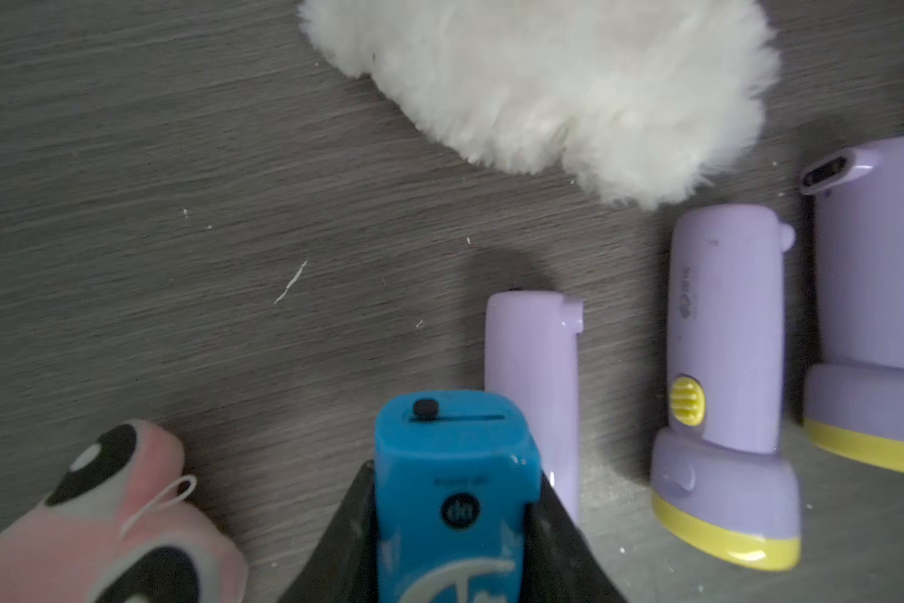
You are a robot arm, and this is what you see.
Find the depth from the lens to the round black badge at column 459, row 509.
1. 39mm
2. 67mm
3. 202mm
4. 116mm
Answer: 2
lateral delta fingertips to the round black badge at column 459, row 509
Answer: 3mm right
